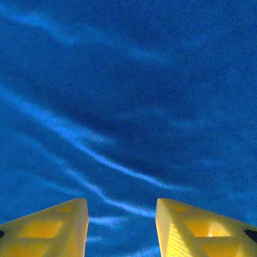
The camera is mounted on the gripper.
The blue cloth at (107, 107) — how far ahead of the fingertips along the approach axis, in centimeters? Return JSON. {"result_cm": 6}
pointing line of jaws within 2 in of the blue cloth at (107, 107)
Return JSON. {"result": true}
